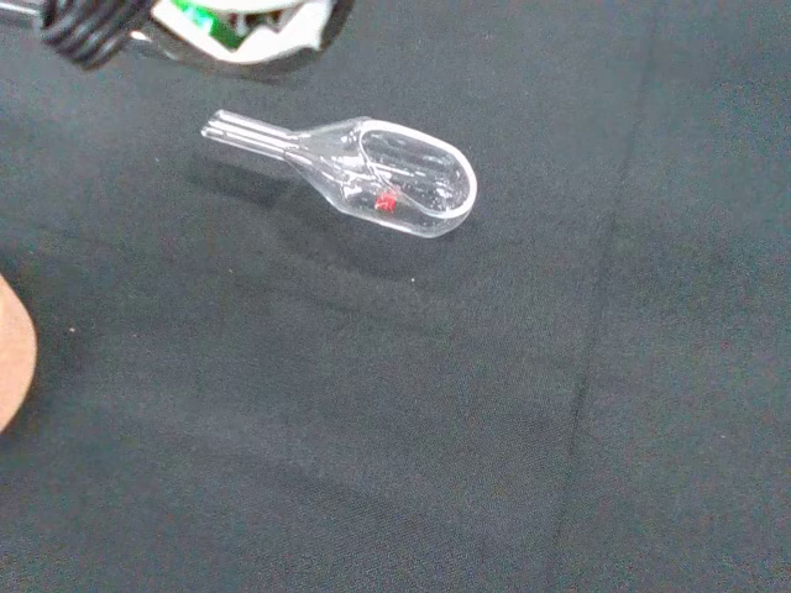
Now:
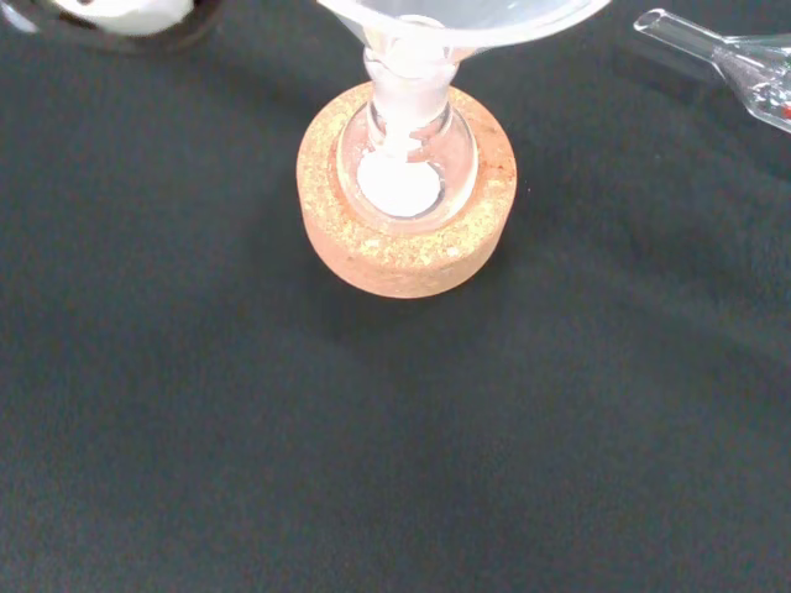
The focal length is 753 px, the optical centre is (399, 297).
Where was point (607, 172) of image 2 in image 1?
[172, 296]
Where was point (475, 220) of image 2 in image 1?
out of view
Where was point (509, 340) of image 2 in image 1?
[26, 523]
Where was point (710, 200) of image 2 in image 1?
[291, 312]
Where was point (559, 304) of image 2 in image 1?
[96, 466]
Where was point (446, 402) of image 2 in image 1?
out of view
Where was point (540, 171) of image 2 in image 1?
[91, 305]
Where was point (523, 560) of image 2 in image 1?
out of view
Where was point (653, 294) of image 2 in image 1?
[215, 434]
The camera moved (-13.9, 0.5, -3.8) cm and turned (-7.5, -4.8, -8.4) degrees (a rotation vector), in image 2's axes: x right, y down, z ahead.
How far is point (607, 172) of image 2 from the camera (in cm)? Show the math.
Same point in image 1: (172, 296)
Lens distortion: small
Without the rotation = (172, 296) rotated by (7.5, 4.8, 8.4) degrees = (247, 170)
Disparity in x = 247 − 607 = -360 px
Pixels from centre = 247 − 399 = -152 px
Depth = (focal length × move right − pixels from centre × move ahead) ÷ disparity = (753 × (-13.9) − (-152) × (-3.8)) ÷ (-360) = (-10466.7 − 577.6) ÷ (-360) = -11044.3 ÷ (-360) = 30.7 cm
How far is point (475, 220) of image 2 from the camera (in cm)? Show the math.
Same point in image 1: out of view, so can't triangulate
Estimated depth ≈ 26.4 cm
